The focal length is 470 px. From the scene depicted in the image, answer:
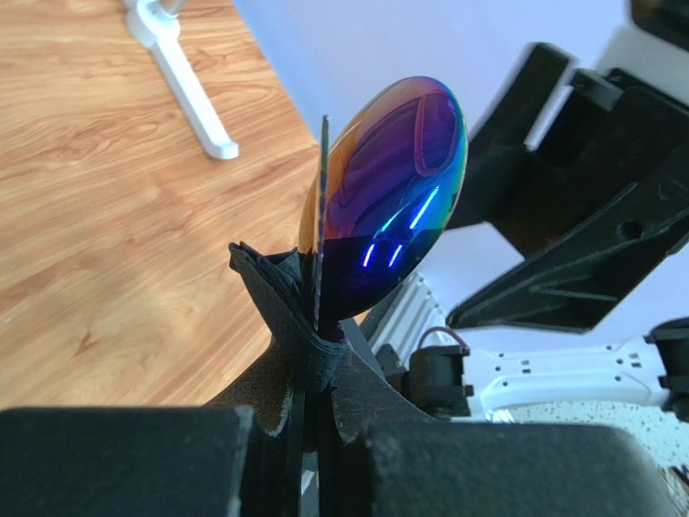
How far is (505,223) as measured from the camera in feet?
0.903

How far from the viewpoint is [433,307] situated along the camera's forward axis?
0.890m

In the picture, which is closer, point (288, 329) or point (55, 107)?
point (288, 329)

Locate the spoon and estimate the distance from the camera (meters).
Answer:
(388, 194), 0.099 meters

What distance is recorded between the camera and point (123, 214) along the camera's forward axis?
0.446 metres

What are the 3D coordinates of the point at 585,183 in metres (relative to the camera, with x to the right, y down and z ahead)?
(0.115, -0.036, 0.231)

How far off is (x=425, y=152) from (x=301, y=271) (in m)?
0.037

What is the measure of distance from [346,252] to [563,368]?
1.614 feet

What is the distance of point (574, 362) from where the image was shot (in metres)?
0.513

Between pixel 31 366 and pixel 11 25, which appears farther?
pixel 11 25

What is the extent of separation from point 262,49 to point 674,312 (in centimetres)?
79.6

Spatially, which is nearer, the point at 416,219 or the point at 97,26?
the point at 416,219

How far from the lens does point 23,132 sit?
1.297 ft

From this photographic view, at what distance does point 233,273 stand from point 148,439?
51.4 centimetres

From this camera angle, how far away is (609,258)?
207mm

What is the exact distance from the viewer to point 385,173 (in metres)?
0.101

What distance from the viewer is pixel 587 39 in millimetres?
636

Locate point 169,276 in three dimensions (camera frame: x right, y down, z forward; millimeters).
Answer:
(-178, 19, 463)
